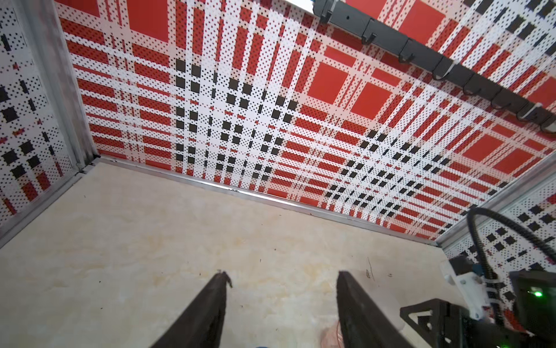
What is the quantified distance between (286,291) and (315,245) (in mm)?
152

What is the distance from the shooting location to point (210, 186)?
562 mm

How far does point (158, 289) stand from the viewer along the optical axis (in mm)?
351

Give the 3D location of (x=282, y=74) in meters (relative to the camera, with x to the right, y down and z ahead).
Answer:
(0.003, -0.198, 0.424)

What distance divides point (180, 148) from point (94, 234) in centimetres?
25.0

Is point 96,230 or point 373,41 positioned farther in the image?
point 96,230

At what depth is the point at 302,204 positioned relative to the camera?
2.126 feet

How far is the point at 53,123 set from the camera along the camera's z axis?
42.0 centimetres

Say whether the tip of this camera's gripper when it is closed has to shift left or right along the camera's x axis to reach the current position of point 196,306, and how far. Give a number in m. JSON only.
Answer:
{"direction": "left", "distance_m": 0.031}

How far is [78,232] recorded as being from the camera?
1.217ft

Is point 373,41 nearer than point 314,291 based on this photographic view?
Yes

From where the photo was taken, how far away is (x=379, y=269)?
55.5 centimetres

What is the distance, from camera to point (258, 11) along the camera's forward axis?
353 mm

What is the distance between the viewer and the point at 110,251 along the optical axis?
366 mm

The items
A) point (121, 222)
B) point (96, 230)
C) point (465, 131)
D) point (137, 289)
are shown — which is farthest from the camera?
point (465, 131)

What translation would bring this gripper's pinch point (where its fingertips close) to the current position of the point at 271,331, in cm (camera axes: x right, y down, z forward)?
(-1.7, 22.8, 26.9)

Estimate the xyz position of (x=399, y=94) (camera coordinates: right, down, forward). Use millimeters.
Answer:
(276, -169, 455)

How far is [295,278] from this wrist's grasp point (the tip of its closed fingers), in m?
0.402

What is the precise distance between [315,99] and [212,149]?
0.301m

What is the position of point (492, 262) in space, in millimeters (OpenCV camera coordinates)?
(687, 276, 633)

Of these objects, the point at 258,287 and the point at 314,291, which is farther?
the point at 314,291

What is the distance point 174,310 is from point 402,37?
1.966ft

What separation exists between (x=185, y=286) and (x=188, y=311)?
0.369 metres

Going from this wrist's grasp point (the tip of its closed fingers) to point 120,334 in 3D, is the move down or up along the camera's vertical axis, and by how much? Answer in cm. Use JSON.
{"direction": "down", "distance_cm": 18.0}

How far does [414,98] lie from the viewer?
0.460m

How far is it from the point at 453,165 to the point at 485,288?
1.238ft

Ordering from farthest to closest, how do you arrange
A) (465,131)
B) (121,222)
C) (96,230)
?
(465,131) > (121,222) > (96,230)
